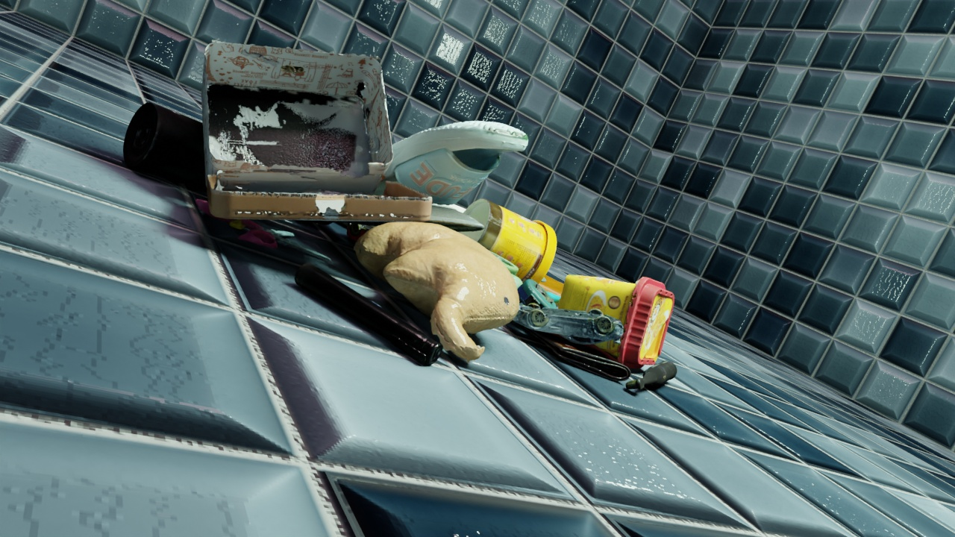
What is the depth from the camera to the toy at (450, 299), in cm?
62.5
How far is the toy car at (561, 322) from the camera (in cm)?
74.7
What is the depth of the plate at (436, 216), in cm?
76.4
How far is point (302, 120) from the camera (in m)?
0.579
